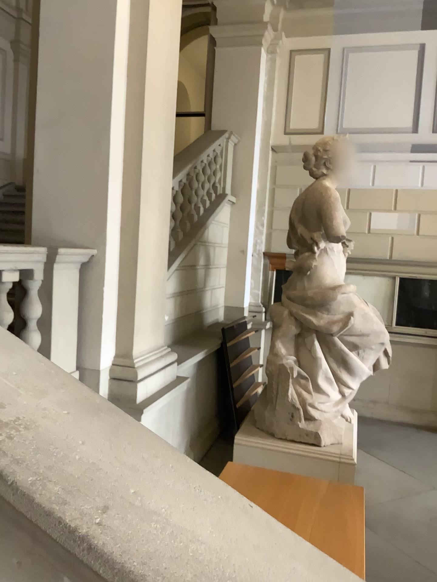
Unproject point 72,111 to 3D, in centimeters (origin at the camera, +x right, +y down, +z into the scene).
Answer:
(-95, -113, 319)

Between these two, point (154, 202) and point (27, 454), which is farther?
point (154, 202)

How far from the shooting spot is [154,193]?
3.58 m

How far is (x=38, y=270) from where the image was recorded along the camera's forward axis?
2830 millimetres

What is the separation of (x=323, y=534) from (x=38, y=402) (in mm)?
1954

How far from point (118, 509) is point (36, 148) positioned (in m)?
3.14

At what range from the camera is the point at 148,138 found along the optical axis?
346 centimetres

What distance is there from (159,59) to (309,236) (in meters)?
2.34

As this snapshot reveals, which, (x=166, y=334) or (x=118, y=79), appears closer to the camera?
(x=118, y=79)

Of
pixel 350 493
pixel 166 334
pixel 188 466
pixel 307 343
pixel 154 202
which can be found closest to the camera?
pixel 188 466

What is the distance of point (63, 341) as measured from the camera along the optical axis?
3.06m

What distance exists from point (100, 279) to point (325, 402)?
2736mm

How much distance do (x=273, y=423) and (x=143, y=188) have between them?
2.70 meters

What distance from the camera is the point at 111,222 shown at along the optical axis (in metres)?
3.30

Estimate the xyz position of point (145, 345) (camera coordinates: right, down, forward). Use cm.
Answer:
(-54, 46, 366)

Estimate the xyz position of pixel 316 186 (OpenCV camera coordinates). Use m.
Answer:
(1.00, -1.00, 4.96)

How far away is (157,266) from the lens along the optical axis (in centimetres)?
373

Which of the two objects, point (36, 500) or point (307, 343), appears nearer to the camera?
point (36, 500)

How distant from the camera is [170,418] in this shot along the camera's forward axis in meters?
3.82

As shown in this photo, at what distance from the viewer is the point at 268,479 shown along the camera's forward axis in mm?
2779

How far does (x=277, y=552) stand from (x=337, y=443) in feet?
14.6

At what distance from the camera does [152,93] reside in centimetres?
339

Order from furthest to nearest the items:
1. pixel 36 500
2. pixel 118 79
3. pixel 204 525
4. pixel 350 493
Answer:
pixel 118 79 > pixel 350 493 > pixel 204 525 > pixel 36 500
